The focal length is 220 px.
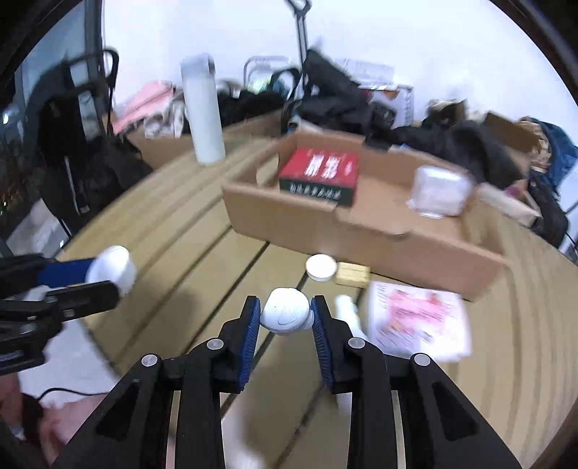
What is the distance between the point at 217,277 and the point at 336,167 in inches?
8.92

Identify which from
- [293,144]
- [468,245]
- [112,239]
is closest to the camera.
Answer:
[468,245]

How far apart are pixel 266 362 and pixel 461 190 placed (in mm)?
336

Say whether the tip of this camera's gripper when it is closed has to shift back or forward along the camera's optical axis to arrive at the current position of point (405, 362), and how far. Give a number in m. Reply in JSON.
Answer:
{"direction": "back", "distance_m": 0.060}

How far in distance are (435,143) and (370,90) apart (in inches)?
12.93

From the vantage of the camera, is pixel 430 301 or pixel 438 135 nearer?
pixel 430 301

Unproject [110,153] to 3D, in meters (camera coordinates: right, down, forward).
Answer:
(-0.596, -0.310, 0.535)

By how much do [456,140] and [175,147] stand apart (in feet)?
2.49

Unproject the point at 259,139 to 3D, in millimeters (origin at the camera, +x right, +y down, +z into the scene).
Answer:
(-65, -263, 507)

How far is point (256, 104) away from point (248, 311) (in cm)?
70.2

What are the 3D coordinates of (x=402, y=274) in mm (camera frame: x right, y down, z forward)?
(120, 30, 205)

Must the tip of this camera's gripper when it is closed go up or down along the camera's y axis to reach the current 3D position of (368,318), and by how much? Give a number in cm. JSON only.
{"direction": "down", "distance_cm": 2.6}

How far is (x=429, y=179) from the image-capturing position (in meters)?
0.26

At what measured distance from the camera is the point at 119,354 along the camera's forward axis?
157mm

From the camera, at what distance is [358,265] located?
22.2 centimetres

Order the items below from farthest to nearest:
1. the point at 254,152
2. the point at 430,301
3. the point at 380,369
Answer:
the point at 254,152, the point at 430,301, the point at 380,369

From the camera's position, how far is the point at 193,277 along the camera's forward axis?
0.738 ft

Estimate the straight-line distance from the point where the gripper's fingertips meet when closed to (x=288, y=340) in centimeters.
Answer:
6.6

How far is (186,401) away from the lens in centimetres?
4.9

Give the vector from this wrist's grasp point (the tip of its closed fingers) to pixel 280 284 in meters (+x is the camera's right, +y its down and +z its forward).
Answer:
(-0.006, 0.003, 0.088)

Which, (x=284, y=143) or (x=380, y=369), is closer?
(x=380, y=369)

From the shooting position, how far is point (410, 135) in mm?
555

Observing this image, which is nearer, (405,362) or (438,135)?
(405,362)

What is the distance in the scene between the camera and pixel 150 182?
390 millimetres

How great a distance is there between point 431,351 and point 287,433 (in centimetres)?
13.2

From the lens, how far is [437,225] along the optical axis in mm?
267

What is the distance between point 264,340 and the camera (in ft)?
0.58
